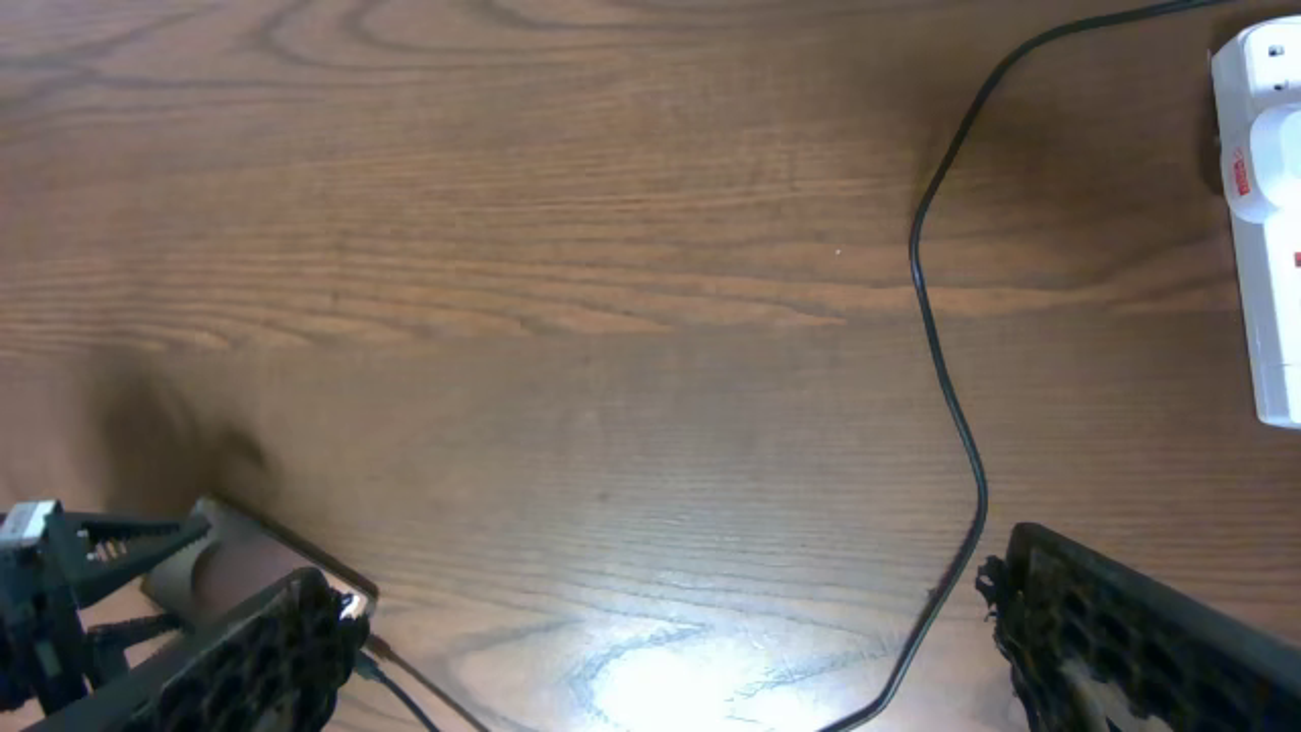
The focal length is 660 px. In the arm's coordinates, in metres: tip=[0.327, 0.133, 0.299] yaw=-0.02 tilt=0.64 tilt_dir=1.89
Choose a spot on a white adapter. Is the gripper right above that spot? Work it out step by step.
White adapter: pixel (1257, 59)
Where the gripper would land: (771, 508)
Gap right in the picture ~ 0.248 m
Gap up in the picture ~ 0.227 m
Picture right, in the arm's axes = (cos(yaw), sin(yaw)) = (cos(-0.02), sin(-0.02)) = (1.000, -0.020)
Picture up, in the arm's axes = (-sin(yaw), cos(yaw)) = (0.020, 1.000)
Move = gap right * picture right + gap up * picture up = 0.248 * (1.000, -0.020) + 0.227 * (0.020, 1.000) = (0.253, 0.222) m
New position = tip + move = (0.327, 0.133) + (0.253, 0.222) = (0.580, 0.355) m
Distance to move = sqrt(0.253**2 + 0.222**2) = 0.337 m
Lined up (within 0.02 m)? 0.337 >= 0.02, so no
